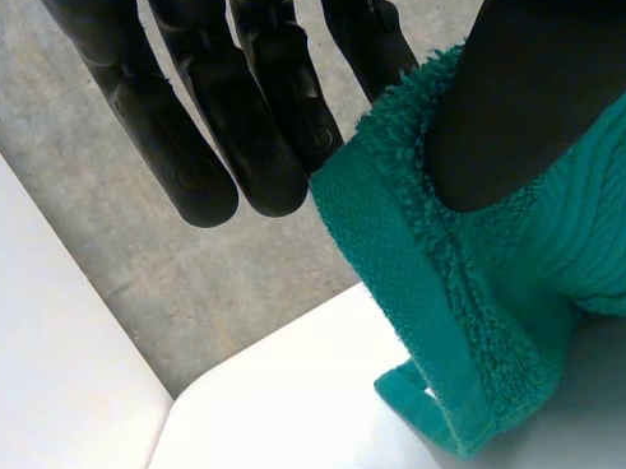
- Quick one: depth of the point at (74, 216), in mm?
- Around 562 millimetres
- Quick one: depth of the point at (171, 404), in mm?
- Around 578 millimetres
- Quick one: depth of the point at (32, 391), in mm?
- Around 397 millimetres
- Quick one: depth of the point at (21, 238), in mm?
- Around 488 millimetres
- Quick one: depth of the point at (254, 393), in mm?
- Around 474 millimetres
